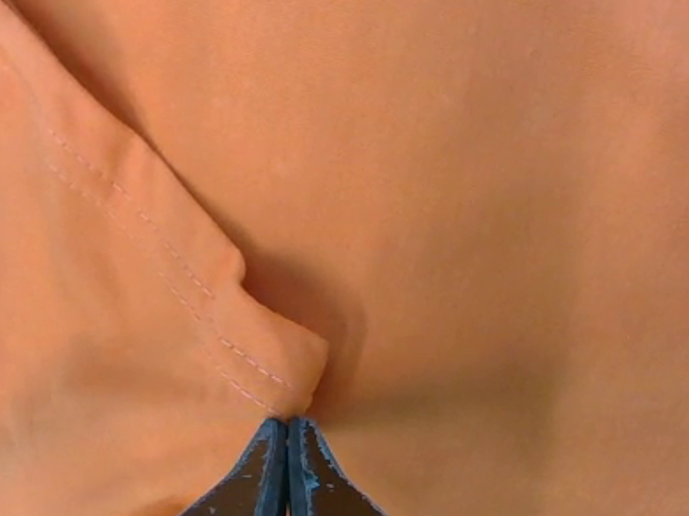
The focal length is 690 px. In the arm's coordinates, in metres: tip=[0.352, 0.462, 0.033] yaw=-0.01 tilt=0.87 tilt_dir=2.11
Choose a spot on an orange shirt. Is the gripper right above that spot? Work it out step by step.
Orange shirt: at (484, 191)
Spot straight below the gripper: (304, 426)
Gap right in the picture: about 0.037 m
Gap up in the picture: about 0.051 m
Picture right, in the arm's axes = (cos(yaw), sin(yaw)) = (cos(-0.01), sin(-0.01)) = (1.000, -0.010)
Picture up, in the arm's axes = (-sin(yaw), cos(yaw)) = (0.010, 1.000)
Move = gap right * picture right + gap up * picture up = 0.037 * (1.000, -0.010) + 0.051 * (0.010, 1.000) = (0.038, 0.051) m
Target = tip + move = (0.352, 0.462) + (0.038, 0.051) = (0.390, 0.513) m
Distance to move = sqrt(0.038^2 + 0.051^2) = 0.064 m
Lined up (within 0.02 m)? 0.064 >= 0.02, so no
